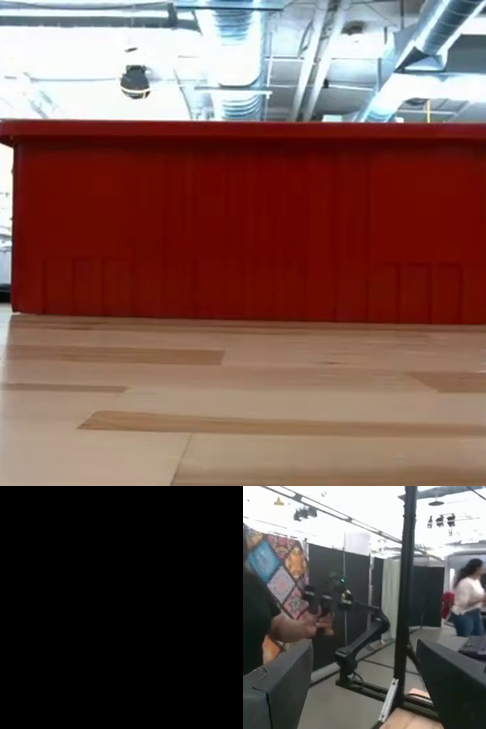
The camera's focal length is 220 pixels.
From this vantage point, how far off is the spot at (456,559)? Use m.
Around 4.87m.
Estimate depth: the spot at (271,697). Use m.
Around 0.06m.
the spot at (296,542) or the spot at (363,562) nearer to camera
The spot at (296,542).
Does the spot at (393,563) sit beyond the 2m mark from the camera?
Yes.
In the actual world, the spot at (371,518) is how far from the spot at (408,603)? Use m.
Around 3.36m.
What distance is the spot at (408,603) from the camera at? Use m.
Around 0.76m.
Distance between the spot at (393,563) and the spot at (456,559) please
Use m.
Around 1.49m.
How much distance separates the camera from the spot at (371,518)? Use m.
Around 3.76m.
